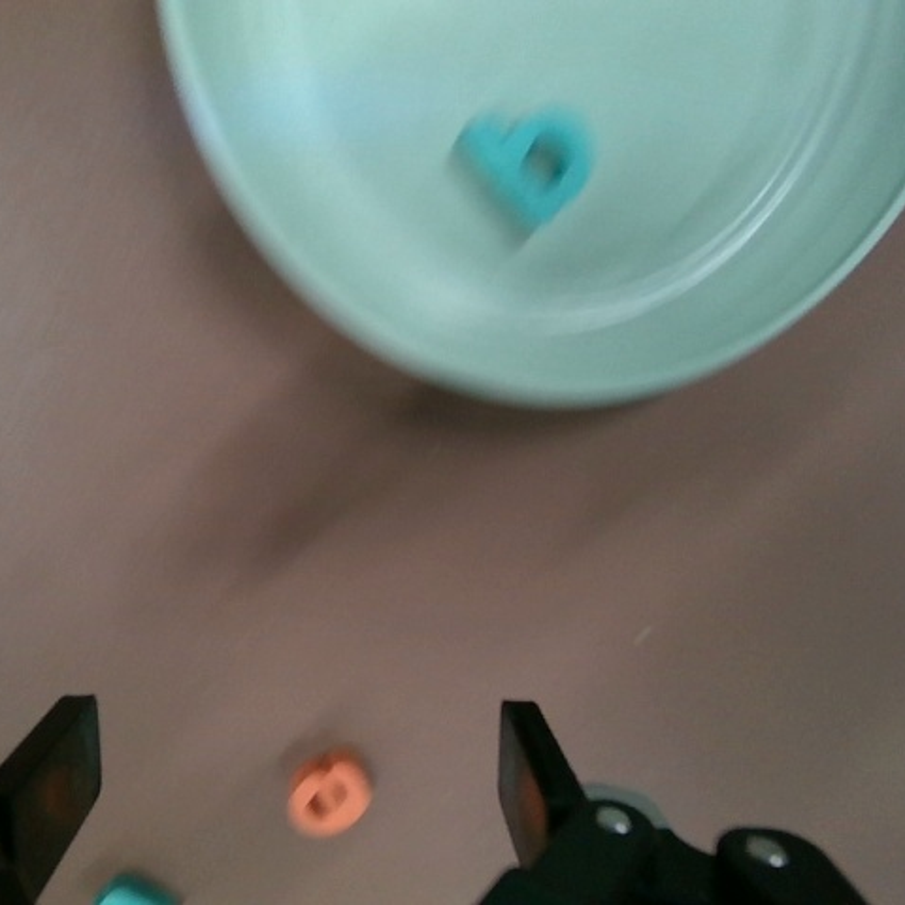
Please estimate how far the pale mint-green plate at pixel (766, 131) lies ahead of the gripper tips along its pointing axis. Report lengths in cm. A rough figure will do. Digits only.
5

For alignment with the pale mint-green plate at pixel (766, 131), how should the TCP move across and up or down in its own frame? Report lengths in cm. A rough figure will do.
12 to the right, 14 up

